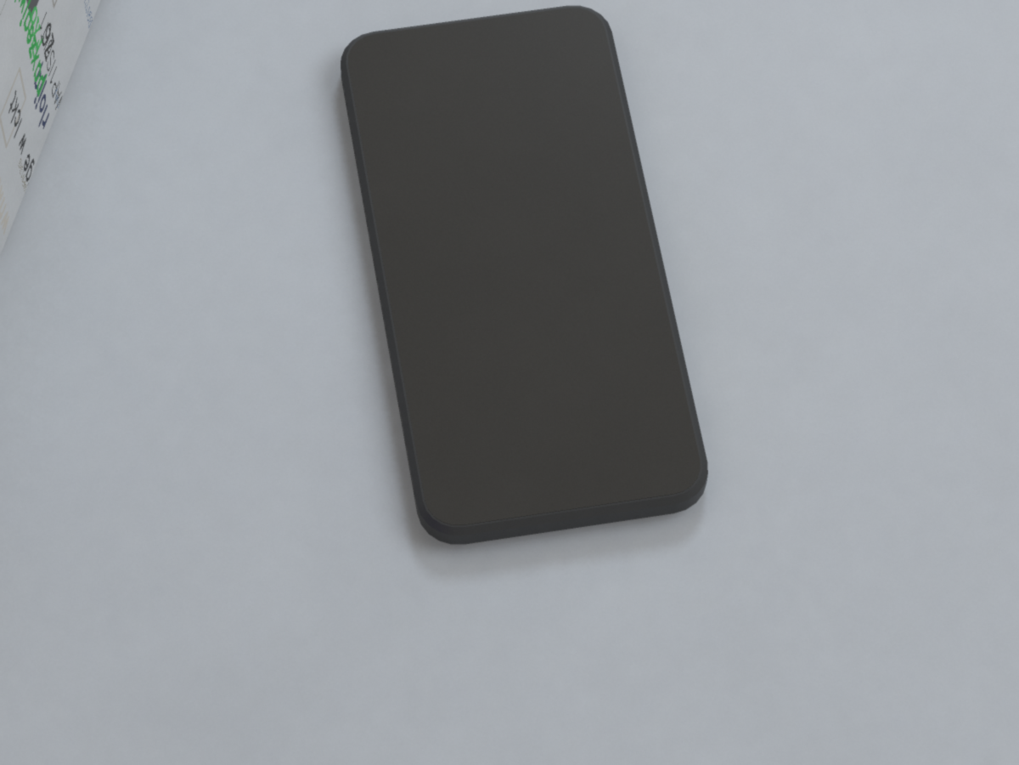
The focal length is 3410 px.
Q: Checking: how far is the phone at (520, 276) from my camera right now?
A. 24in
B. 34in
C. 47in
D. 17in
A: B
Q: Checking: how far is point (557, 300) from my camera right now?
A. 16in
B. 8in
C. 4in
D. 34in
A: D
Q: Checking: how far is point (595, 157) from my camera right now?
A. 22in
B. 34in
A: B
Q: Checking: how far is point (751, 491) from my camera right now?
A. 16in
B. 33in
A: B
